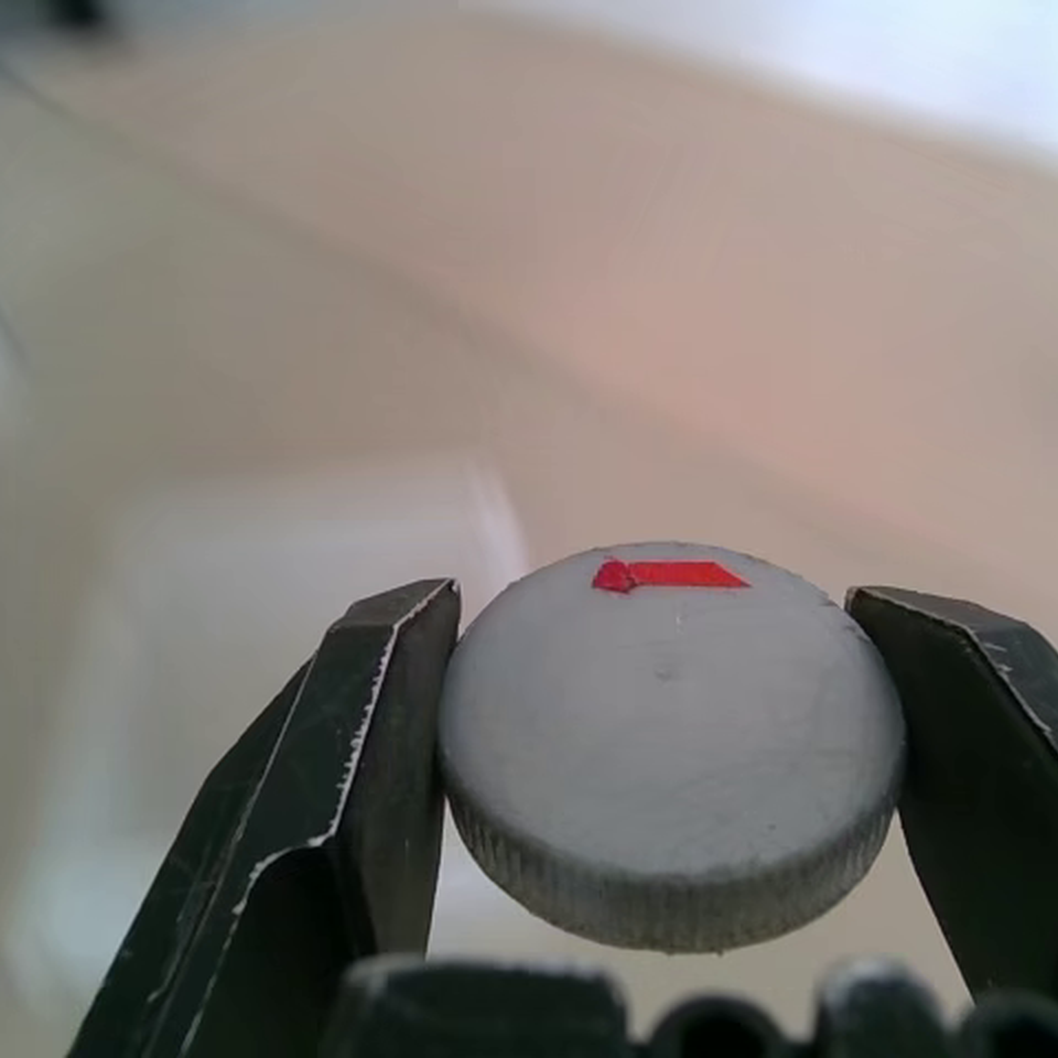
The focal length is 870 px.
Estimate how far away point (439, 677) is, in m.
0.089
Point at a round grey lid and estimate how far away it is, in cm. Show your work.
Pixel: (668, 739)
Edge pixels: (439, 727), (902, 766)
Size in pixels = √((902 − 439)² + (766 − 727)²) = 465 px
Physical size ≈ 4.4 cm
Depth = focal length × physical size / size in pixels = 870 × 4.4 / 465 = 8.2 cm
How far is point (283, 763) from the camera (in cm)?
6.4
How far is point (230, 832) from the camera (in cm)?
6.1
